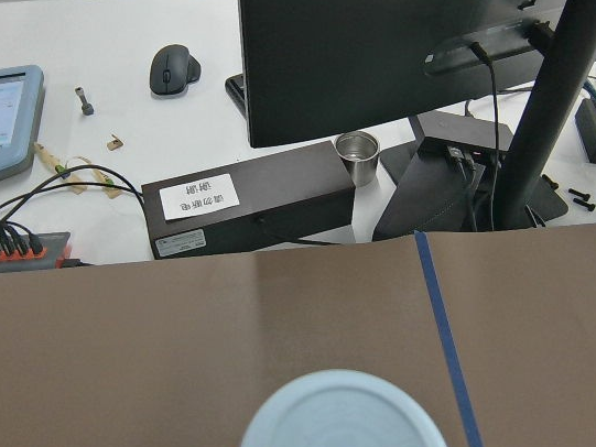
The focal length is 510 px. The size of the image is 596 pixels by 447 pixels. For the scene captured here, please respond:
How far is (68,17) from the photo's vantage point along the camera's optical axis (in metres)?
0.910

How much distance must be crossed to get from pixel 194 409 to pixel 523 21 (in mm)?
455

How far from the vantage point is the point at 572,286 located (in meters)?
0.442

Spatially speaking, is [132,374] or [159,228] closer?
[132,374]

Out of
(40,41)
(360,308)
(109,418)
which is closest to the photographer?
(109,418)

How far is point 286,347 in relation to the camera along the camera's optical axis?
41.1cm

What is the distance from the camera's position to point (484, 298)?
1.427 ft

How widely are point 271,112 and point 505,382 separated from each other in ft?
0.981

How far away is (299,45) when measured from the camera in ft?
1.365

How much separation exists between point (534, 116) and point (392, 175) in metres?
0.208

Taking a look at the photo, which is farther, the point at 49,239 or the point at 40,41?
the point at 40,41

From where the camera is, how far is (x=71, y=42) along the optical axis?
0.859m

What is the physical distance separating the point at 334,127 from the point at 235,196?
0.133 m

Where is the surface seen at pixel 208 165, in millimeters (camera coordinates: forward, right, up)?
(682, -120, 78)

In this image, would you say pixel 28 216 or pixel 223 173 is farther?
pixel 28 216

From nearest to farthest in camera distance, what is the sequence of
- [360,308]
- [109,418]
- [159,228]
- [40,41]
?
[109,418] → [360,308] → [159,228] → [40,41]

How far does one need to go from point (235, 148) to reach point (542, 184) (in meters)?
0.403

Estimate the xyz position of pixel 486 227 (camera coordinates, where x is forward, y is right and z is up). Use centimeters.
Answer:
(57.8, 21.3, -0.4)

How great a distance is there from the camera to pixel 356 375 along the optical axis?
0.620 feet

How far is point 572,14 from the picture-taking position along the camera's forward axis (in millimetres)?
406

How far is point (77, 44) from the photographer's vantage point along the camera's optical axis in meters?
0.856

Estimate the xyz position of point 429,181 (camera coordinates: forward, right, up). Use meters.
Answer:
(0.602, 0.155, 0.050)

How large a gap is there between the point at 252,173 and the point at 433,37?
238 mm
